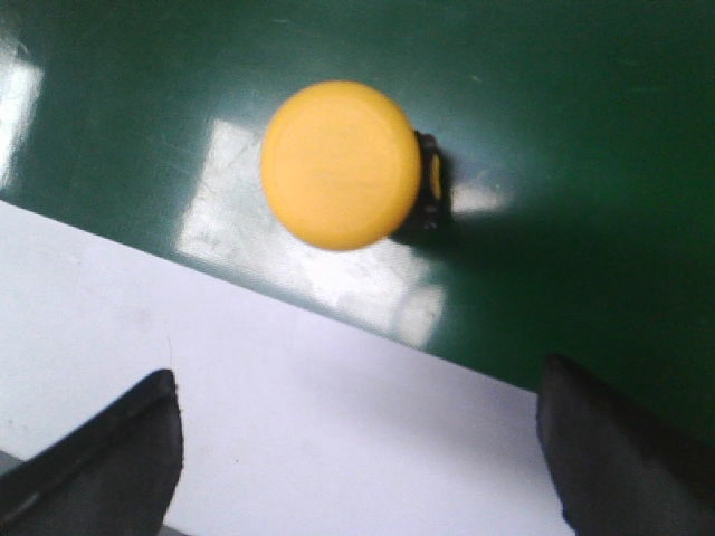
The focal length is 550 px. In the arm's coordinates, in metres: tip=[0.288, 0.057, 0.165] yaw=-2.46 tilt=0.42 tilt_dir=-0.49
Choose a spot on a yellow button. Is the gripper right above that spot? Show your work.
Yellow button: pixel (341, 150)
Going straight down, the gripper lands at: (405, 348)
Error right in the image: about -0.002 m
Error up in the image: about 0.052 m
Image right, in the arm's axes = (cos(yaw), sin(yaw)) = (cos(-2.46), sin(-2.46)) = (-0.777, -0.630)
Image up, in the arm's axes = (-sin(yaw), cos(yaw)) = (0.630, -0.777)
Move = error right * image right + error up * image up = -0.002 * (-0.777, -0.630) + 0.052 * (0.630, -0.777) = (0.034, -0.039) m
New position = tip + move = (0.288, 0.057) + (0.034, -0.039) = (0.322, 0.018) m
Distance to move = sqrt(0.034^2 + (-0.039)^2) = 0.052 m
Lined up (within 0.02 m)? 0.052 >= 0.02, so no
